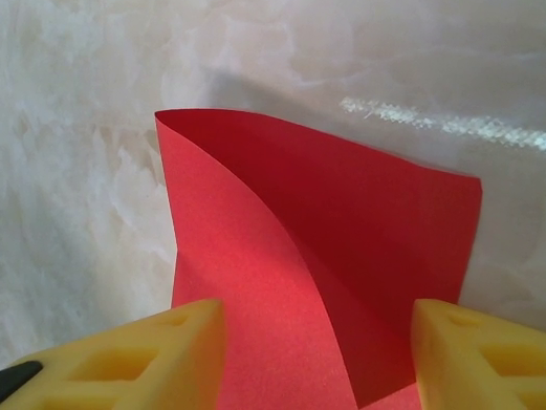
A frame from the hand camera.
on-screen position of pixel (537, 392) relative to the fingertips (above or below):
below
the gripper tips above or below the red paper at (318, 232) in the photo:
below
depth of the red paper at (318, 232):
10 cm
